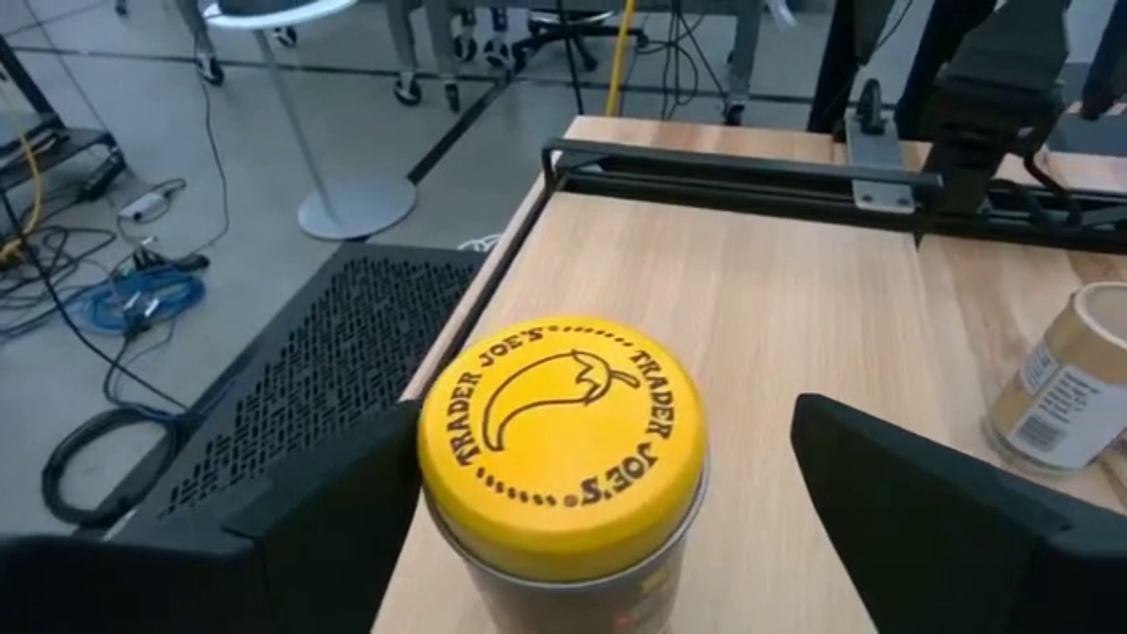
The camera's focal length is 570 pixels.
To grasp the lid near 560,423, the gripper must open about 4.5 cm.
